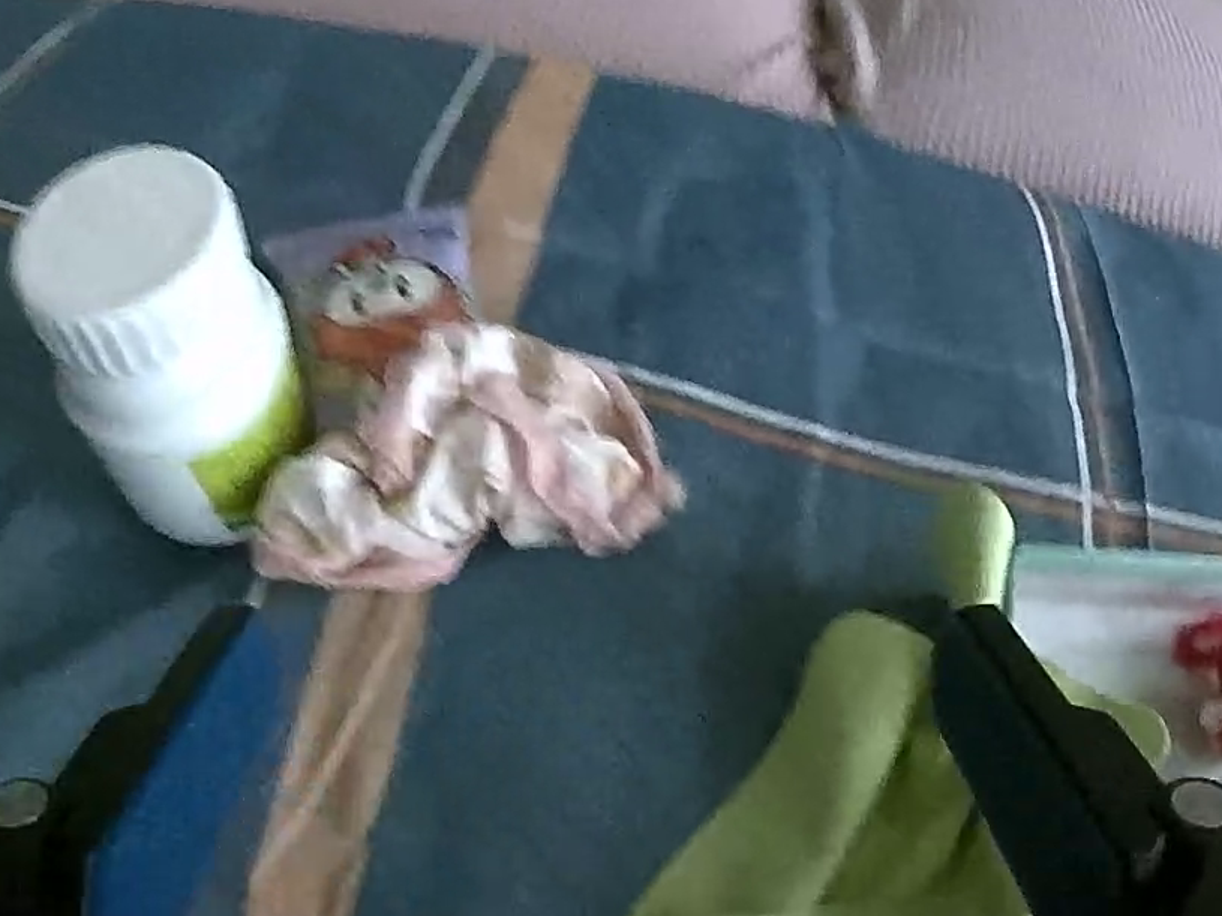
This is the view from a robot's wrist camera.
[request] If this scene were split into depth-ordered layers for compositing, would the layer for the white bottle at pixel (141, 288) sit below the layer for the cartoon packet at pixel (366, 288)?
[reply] no
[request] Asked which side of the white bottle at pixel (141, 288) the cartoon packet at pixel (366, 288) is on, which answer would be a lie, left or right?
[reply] left
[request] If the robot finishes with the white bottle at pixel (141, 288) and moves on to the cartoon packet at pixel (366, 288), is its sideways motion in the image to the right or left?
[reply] right
